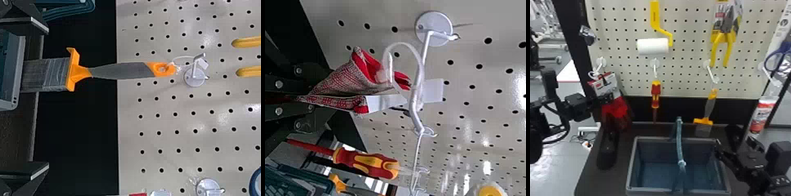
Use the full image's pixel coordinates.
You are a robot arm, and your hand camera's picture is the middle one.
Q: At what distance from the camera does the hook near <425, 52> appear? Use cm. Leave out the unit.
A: 14.0
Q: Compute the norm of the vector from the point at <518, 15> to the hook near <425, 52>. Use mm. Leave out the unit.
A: 79
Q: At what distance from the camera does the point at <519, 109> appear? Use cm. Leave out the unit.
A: 19.8
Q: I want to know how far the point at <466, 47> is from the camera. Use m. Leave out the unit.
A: 0.163
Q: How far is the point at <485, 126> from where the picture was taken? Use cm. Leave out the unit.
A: 24.0
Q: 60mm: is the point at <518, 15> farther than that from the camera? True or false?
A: True
